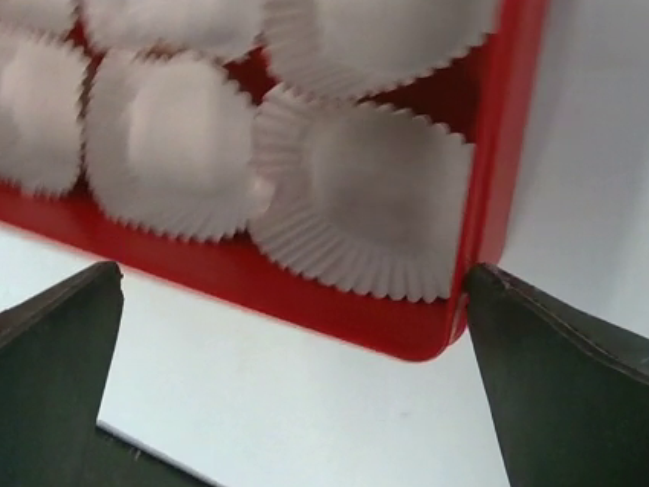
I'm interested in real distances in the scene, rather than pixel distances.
| distance between pixel (535,260) and pixel (272,158) | 9 centimetres |
| camera range to pixel (272,158) | 21 centimetres |
| depth to pixel (637,261) | 19 centimetres |
| 3D dist pixel (266,241) to pixel (637,261) | 12 centimetres |
